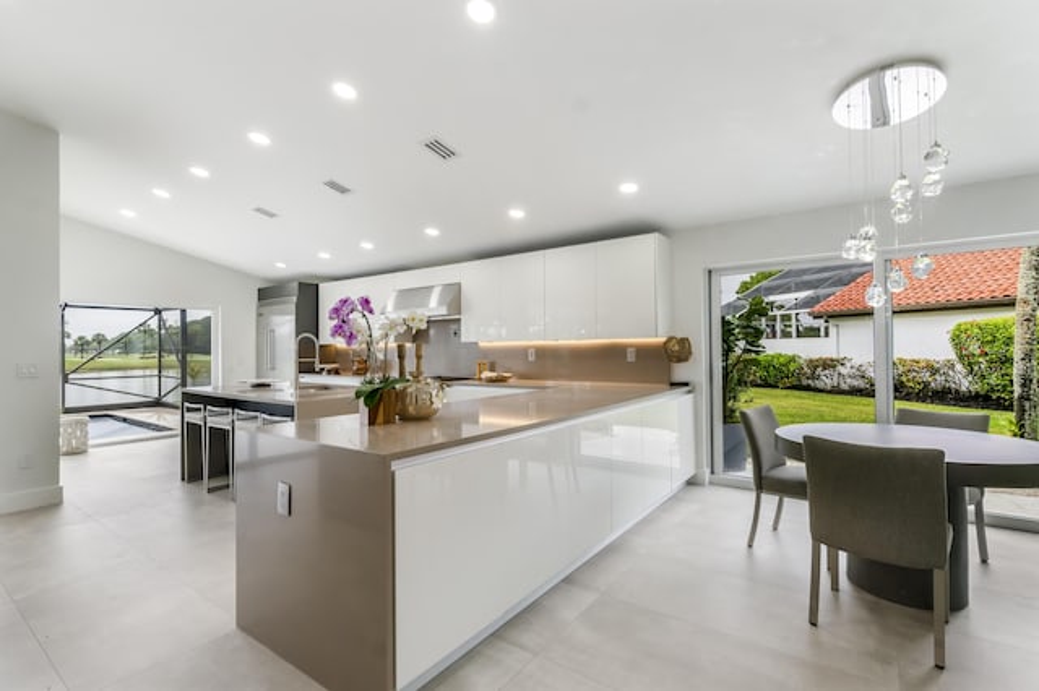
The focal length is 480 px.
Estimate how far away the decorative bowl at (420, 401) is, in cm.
224.0
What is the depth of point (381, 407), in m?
2.11
